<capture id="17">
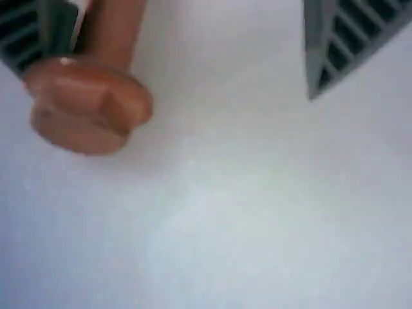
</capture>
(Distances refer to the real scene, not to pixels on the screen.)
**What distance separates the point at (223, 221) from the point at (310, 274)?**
~0.054 meters.

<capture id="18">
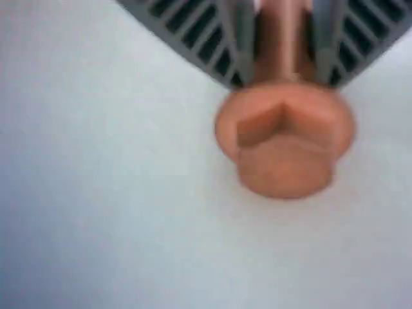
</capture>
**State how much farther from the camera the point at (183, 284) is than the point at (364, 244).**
~0.030 meters.

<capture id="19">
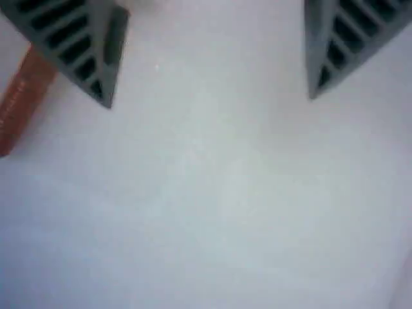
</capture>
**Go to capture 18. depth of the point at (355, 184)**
~0.136 meters.

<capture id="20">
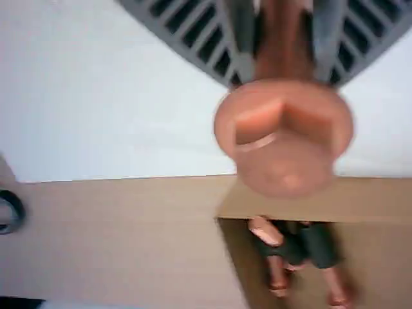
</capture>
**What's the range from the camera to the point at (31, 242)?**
~0.283 meters.

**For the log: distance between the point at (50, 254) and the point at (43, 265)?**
~0.012 meters.

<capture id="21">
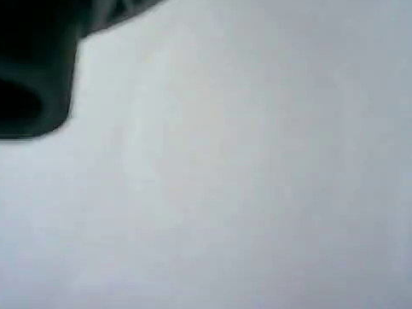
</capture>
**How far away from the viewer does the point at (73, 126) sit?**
~0.202 meters.

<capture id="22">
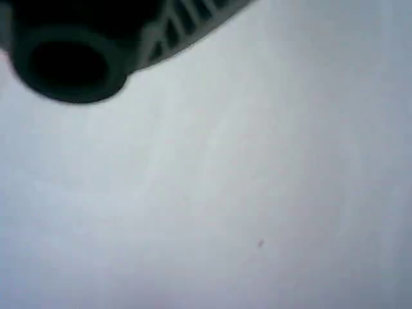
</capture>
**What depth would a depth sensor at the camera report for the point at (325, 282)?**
~0.254 meters.

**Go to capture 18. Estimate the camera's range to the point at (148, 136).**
~0.132 meters.

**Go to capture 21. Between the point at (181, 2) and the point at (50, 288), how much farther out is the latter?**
~0.065 meters.

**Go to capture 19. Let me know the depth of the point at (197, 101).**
~0.178 meters.

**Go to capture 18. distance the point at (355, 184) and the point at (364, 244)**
~0.040 meters.

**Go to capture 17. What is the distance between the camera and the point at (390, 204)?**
~0.139 meters.

